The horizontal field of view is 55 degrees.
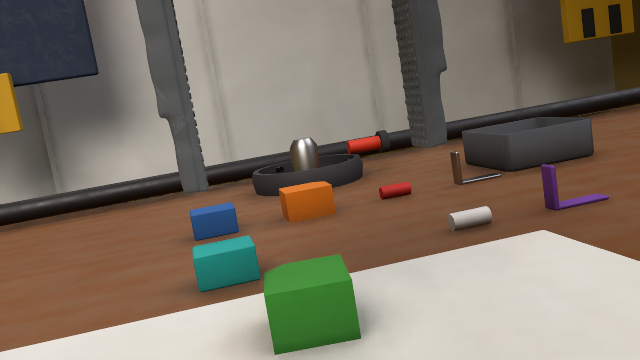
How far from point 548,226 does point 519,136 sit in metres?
0.287

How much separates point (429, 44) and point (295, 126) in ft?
9.154

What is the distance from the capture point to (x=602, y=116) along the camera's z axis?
122.9 centimetres

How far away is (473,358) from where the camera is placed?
0.957ft

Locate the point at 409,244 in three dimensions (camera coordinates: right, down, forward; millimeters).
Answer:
(77, 56, 528)

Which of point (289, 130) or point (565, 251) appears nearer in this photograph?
point (565, 251)

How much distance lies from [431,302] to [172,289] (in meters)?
0.235

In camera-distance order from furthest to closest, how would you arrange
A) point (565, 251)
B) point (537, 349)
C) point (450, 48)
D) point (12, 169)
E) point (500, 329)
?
point (450, 48)
point (12, 169)
point (565, 251)
point (500, 329)
point (537, 349)

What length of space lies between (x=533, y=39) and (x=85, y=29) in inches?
89.40

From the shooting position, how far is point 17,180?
282.3 centimetres

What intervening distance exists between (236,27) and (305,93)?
1.520ft

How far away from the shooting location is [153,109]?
2919mm

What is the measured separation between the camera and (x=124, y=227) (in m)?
0.842

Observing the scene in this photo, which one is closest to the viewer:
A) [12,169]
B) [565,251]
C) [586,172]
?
[565,251]

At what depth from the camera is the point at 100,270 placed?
0.616 meters

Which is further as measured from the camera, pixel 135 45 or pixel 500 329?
pixel 135 45

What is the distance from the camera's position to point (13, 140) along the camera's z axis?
9.190 feet

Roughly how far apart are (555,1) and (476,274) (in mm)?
3295

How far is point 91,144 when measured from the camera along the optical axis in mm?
2876

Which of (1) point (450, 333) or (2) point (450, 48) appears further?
(2) point (450, 48)

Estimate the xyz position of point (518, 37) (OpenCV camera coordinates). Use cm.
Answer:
(106.8, -76.6, 328.6)

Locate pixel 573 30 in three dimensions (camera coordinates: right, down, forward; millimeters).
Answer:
(1151, -679, 2774)

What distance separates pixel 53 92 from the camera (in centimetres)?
281.6
